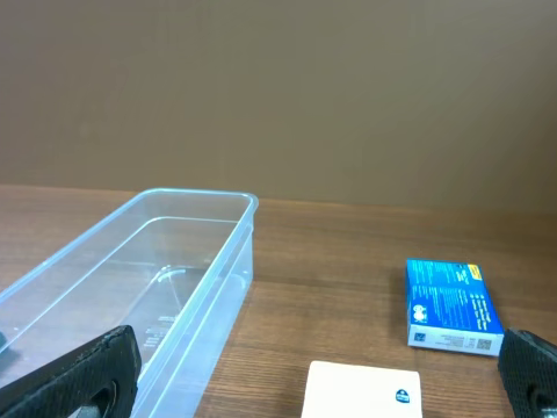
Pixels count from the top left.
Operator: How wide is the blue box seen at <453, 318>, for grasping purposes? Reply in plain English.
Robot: 81 millimeters wide.
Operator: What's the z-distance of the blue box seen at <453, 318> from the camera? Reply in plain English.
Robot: Depth: 343 millimeters.
